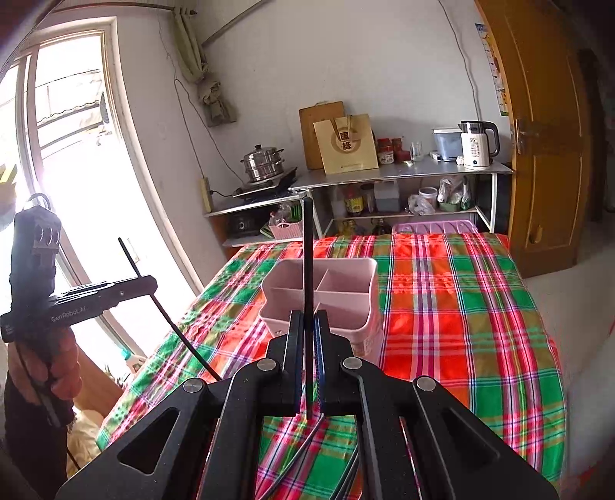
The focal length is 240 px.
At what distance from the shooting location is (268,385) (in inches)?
2.82

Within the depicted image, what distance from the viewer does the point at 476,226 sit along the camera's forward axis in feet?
3.971

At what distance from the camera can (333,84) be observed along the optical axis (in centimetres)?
123.3

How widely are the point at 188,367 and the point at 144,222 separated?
128.2cm

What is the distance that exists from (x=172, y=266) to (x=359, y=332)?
60.02 inches

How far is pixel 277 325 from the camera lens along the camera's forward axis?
0.978 ft

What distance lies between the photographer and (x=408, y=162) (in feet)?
3.851

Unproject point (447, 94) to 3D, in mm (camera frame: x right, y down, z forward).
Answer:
(886, -1024, 1015)

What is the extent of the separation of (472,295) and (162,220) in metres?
1.547

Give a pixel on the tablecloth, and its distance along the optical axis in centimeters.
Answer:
(461, 308), 33.8 centimeters

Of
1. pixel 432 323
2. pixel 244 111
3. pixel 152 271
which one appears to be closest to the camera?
pixel 432 323

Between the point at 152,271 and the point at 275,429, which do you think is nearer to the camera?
the point at 275,429

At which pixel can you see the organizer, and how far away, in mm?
(346, 285), 333 mm

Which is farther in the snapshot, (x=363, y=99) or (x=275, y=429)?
(x=363, y=99)

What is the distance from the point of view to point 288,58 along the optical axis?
1.188 meters

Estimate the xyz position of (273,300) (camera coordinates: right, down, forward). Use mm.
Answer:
(-46, 61, 334)

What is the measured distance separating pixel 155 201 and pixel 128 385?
1178mm

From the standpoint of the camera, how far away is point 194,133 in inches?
52.08

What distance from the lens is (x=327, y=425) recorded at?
0.821ft
